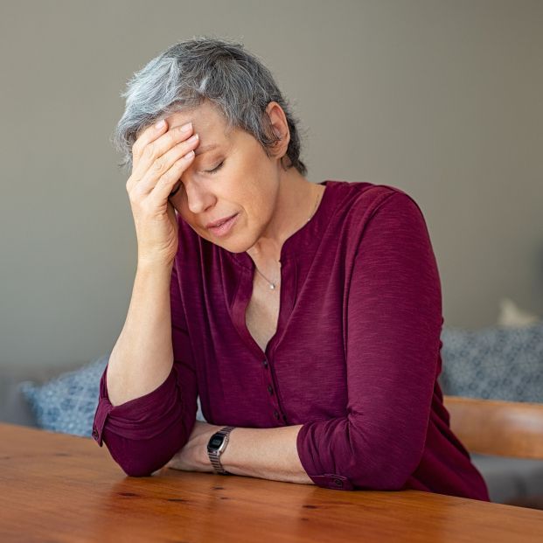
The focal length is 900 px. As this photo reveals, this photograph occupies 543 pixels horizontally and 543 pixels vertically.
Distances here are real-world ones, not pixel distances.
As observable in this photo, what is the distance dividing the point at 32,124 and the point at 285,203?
5.30 ft

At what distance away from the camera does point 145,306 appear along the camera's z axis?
4.79 feet

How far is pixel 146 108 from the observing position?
4.51 ft

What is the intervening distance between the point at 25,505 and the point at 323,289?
600 mm

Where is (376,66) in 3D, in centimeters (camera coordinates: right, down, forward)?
(47, -92, 402)

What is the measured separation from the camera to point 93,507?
106 cm

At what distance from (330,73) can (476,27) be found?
104 cm

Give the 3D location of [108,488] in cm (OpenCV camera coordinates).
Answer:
(-22, 30, 123)

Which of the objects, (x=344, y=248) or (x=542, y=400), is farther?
(x=542, y=400)

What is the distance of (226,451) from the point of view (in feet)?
4.44

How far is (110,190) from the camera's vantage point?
311 centimetres

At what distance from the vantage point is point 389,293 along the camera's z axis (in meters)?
1.33

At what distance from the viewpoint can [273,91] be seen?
1.48 metres

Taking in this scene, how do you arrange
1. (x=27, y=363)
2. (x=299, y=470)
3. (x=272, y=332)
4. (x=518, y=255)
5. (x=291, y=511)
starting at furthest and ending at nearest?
(x=518, y=255) > (x=27, y=363) > (x=272, y=332) > (x=299, y=470) > (x=291, y=511)

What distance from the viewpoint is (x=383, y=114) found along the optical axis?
406cm

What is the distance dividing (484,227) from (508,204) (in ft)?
0.75

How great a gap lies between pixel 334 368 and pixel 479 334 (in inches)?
104

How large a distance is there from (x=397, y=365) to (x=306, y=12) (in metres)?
2.71

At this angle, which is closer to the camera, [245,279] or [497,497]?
[245,279]

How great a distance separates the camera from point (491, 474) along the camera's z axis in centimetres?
320

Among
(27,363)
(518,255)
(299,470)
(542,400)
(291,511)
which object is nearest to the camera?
(291,511)

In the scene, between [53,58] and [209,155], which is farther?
[53,58]

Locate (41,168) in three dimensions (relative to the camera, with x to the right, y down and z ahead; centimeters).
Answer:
(-75, -34, 294)
